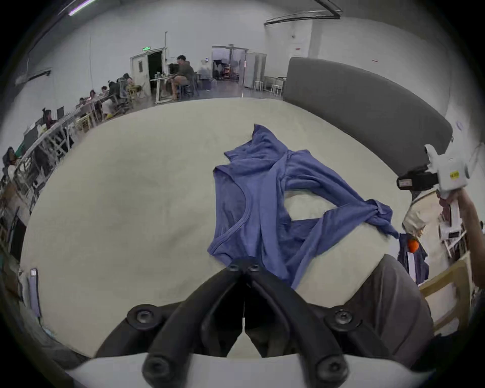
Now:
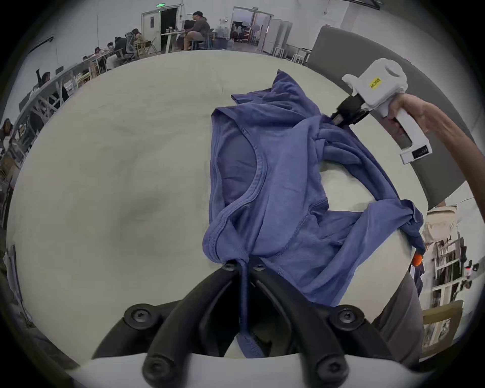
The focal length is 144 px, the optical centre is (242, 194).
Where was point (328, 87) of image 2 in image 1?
[301, 119]
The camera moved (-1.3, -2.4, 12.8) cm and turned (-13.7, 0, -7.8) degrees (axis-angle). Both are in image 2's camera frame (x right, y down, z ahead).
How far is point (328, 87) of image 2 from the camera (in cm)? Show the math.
Match in image 1: (301, 119)
Lens distortion: too large to triangulate
Depth by eye ≈ 56.8 cm
